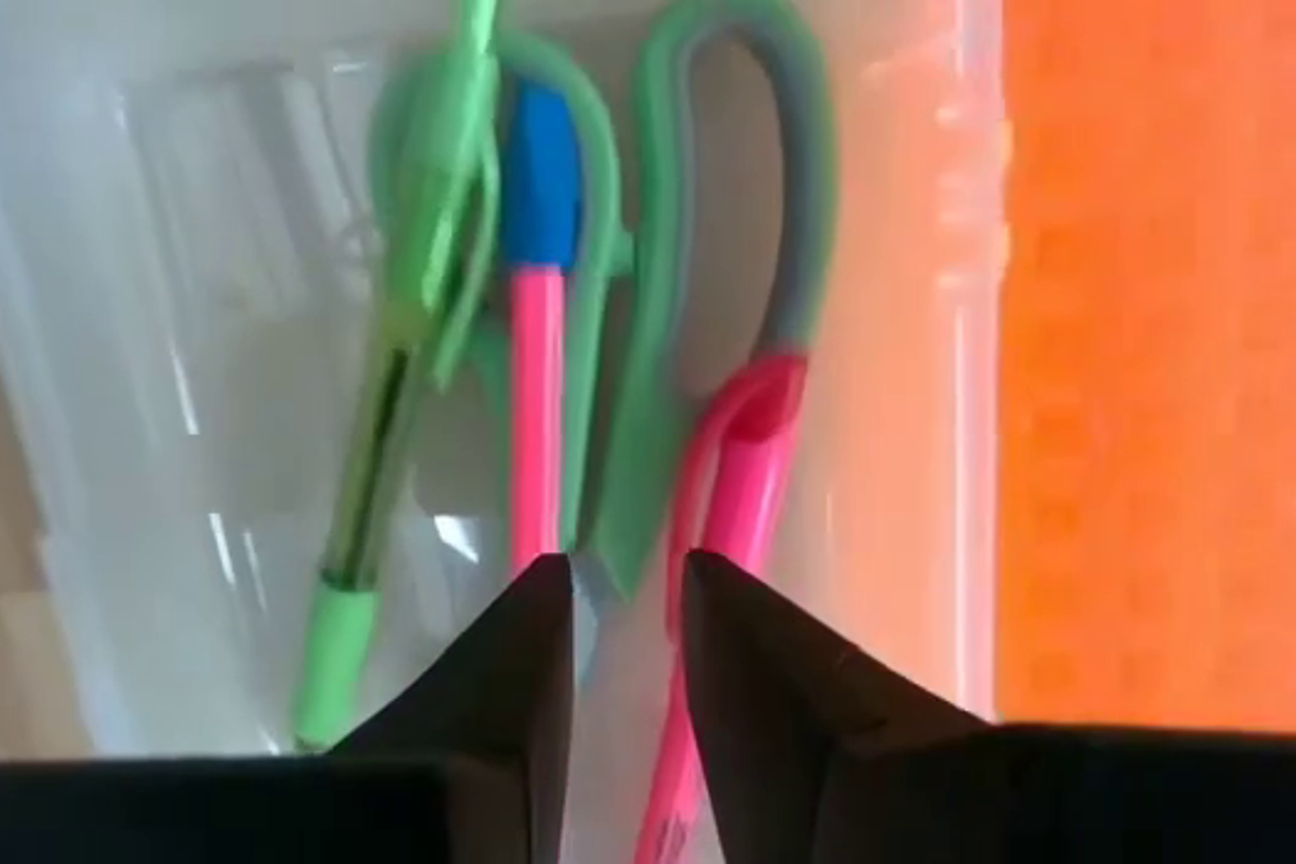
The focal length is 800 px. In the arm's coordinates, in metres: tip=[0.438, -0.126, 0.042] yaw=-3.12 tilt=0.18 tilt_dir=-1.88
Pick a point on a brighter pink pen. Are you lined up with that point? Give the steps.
Brighter pink pen: at (717, 529)
Where the gripper would land: (597, 525)
Error right in the image ≈ 0.019 m
Error up in the image ≈ 0.001 m
Image right, in the arm's axes = (cos(yaw), sin(yaw)) = (cos(-3.12), sin(-3.12)) = (-1.000, -0.022)
Image up, in the arm's axes = (-sin(yaw), cos(yaw)) = (0.022, -1.000)
Move = error right × image right + error up × image up = 0.019 × (-1.000, -0.022) + 0.001 × (0.022, -1.000) = (-0.019, -0.001) m
Goal = tip + move = (0.438, -0.126) + (-0.019, -0.001) = (0.419, -0.127) m
Length of the move = √((-0.019)² + (-0.001)²) = 0.019 m
Lined up (within 0.02 m)? 0.019 < 0.02, so yes
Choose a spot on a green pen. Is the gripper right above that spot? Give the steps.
Green pen: at (388, 371)
Where the gripper would land: (597, 525)
Error right in the image ≈ -0.033 m
Error up in the image ≈ 0.027 m
Image right, in the arm's axes = (cos(yaw), sin(yaw)) = (cos(-3.12), sin(-3.12)) = (-1.000, -0.022)
Image up, in the arm's axes = (-sin(yaw), cos(yaw)) = (0.022, -1.000)
Move = error right × image right + error up × image up = -0.033 × (-1.000, -0.022) + 0.027 × (0.022, -1.000) = (0.034, -0.026) m
Goal = tip + move = (0.438, -0.126) + (0.034, -0.026) = (0.472, -0.152) m
Length of the move = √(0.034² + (-0.026)²) = 0.043 m
Lined up (within 0.02 m)? 0.043 ≥ 0.02, so no
